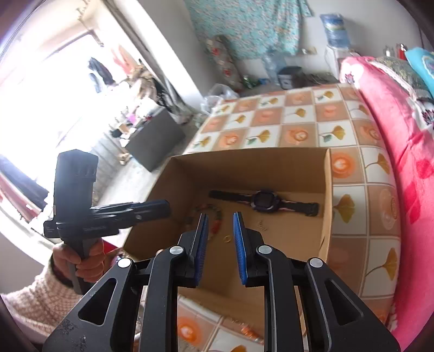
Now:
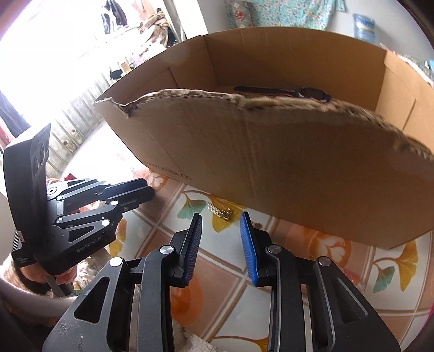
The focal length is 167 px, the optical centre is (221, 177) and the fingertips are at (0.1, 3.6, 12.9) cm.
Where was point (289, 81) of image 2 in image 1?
[248, 183]
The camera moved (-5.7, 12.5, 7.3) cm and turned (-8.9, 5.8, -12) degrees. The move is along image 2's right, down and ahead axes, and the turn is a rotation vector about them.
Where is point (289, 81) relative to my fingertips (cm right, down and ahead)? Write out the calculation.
In image 1: (248, 183)
Lens distortion: too large to triangulate
Depth ~ 21.9 cm
Right of the camera ~ 10.8 cm
Down from the camera ~ -15.5 cm
From the fingertips = (right, down, depth) - fingertips = (10.8, -15.5, 21.9) - (0.1, 3.6, 12.9) = (10.7, -19.1, 9.0) cm
Is that point where the fingertips would close? no
